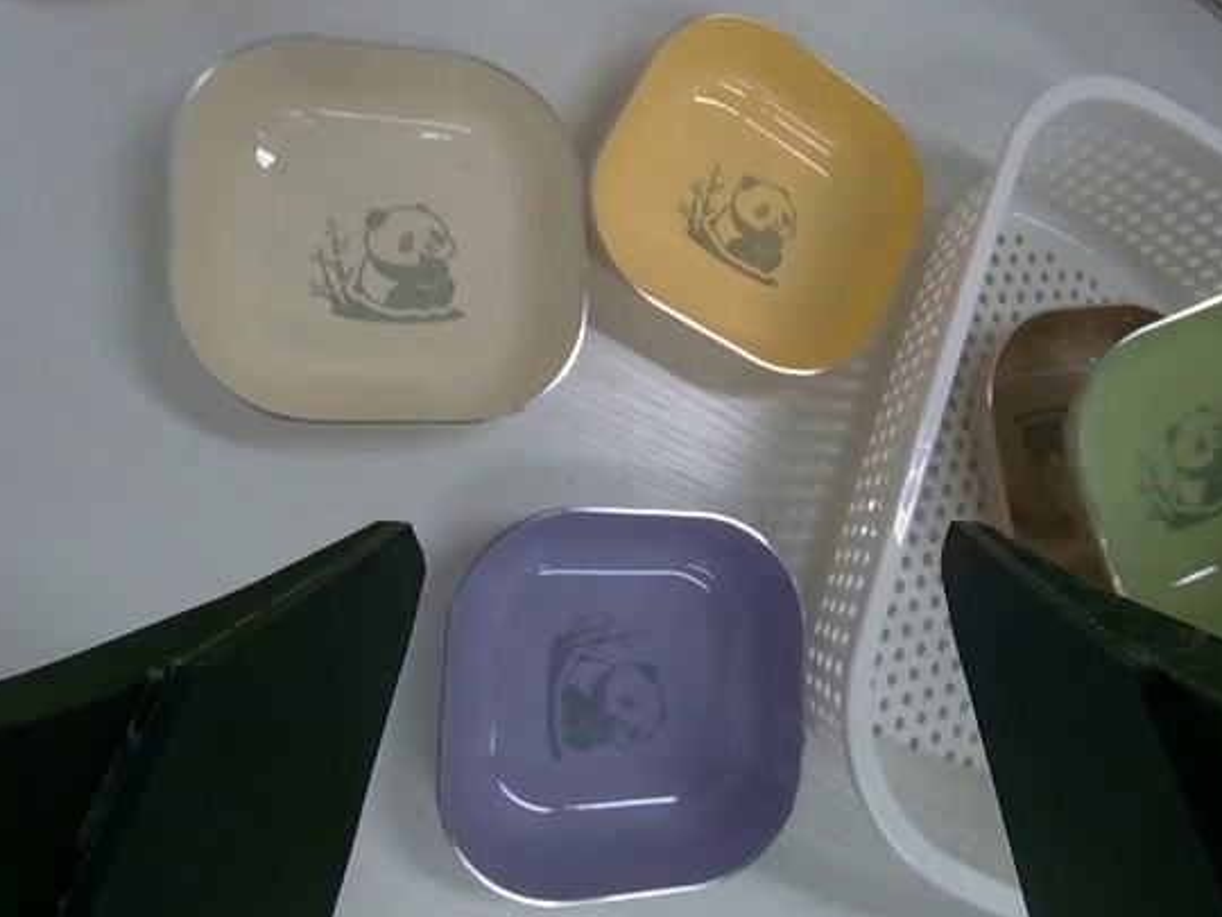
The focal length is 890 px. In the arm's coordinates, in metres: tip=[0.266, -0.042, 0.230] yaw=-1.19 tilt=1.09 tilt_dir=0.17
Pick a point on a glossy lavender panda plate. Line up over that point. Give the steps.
Glossy lavender panda plate: pixel (623, 723)
Going straight down, the gripper lands at: (501, 566)
Error right in the image: about 0.054 m
Error up in the image: about -0.064 m
Image right, in the arm's axes = (cos(yaw), sin(yaw)) = (cos(-1.19), sin(-1.19)) = (0.372, -0.928)
Image up, in the arm's axes = (-sin(yaw), cos(yaw)) = (0.928, 0.372)
Move = error right * image right + error up * image up = 0.054 * (0.372, -0.928) + (-0.064) * (0.928, 0.372) = (-0.039, -0.074) m
New position = tip + move = (0.266, -0.042) + (-0.039, -0.074) = (0.227, -0.116) m
Length of the move = sqrt((-0.039)^2 + (-0.074)^2) = 0.084 m
Lined up before the move (within 0.02 m)? 0.084 >= 0.02, so no
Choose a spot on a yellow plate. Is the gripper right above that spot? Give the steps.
Yellow plate: pixel (759, 191)
Going straight down, the gripper lands at: (501, 566)
Error right in the image: about 0.115 m
Error up in the image: about 0.174 m
Image right, in the arm's axes = (cos(yaw), sin(yaw)) = (cos(-1.19), sin(-1.19)) = (0.372, -0.928)
Image up, in the arm's axes = (-sin(yaw), cos(yaw)) = (0.928, 0.372)
Move = error right * image right + error up * image up = 0.115 * (0.372, -0.928) + 0.174 * (0.928, 0.372) = (0.204, -0.042) m
New position = tip + move = (0.266, -0.042) + (0.204, -0.042) = (0.470, -0.084) m
Length of the move = sqrt(0.204^2 + (-0.042)^2) = 0.208 m
Lined up (within 0.02 m)? 0.208 >= 0.02, so no
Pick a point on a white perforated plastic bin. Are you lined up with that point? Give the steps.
White perforated plastic bin: pixel (1116, 198)
Going straight down, the gripper lands at: (501, 566)
Error right in the image: about 0.305 m
Error up in the image: about 0.188 m
Image right, in the arm's axes = (cos(yaw), sin(yaw)) = (cos(-1.19), sin(-1.19)) = (0.372, -0.928)
Image up, in the arm's axes = (-sin(yaw), cos(yaw)) = (0.928, 0.372)
Move = error right * image right + error up * image up = 0.305 * (0.372, -0.928) + 0.188 * (0.928, 0.372) = (0.288, -0.213) m
New position = tip + move = (0.266, -0.042) + (0.288, -0.213) = (0.554, -0.255) m
Length of the move = sqrt(0.288^2 + (-0.213)^2) = 0.358 m
Lined up (within 0.02 m)? 0.358 >= 0.02, so no
